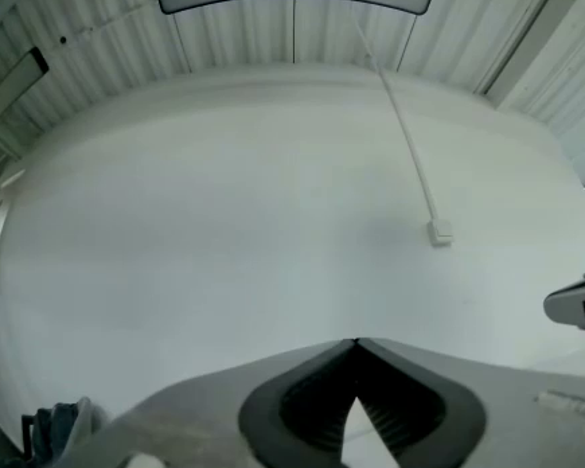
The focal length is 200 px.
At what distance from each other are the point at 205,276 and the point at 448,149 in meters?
1.16

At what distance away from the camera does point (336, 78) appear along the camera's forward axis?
1.01 metres

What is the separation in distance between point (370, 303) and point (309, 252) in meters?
0.25

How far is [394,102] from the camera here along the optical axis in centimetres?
88.3

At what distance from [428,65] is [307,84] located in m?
0.89

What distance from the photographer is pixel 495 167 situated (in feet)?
2.27

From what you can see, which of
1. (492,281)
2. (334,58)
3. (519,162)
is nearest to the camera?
(492,281)

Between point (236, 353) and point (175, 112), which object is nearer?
point (236, 353)

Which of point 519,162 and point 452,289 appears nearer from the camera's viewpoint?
point 452,289

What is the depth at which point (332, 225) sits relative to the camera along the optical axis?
0.67 meters

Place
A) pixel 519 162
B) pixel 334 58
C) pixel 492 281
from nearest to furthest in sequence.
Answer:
pixel 492 281
pixel 519 162
pixel 334 58

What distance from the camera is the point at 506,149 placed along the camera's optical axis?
737 millimetres

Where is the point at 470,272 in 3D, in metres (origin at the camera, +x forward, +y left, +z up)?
(0.541, -0.622, -0.144)

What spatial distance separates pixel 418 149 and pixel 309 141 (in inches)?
19.52

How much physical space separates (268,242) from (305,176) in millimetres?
283

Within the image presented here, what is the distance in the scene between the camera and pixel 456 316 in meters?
0.50

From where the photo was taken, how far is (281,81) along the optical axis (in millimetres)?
1020

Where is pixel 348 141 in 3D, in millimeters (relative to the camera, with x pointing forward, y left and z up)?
(799, -226, 398)

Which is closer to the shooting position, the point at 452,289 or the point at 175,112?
the point at 452,289

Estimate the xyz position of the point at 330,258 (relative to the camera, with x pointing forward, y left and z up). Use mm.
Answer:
(627, -116, -79)

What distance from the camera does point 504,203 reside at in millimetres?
615

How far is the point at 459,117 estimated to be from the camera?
84.2 cm

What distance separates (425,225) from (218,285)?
73.3 cm
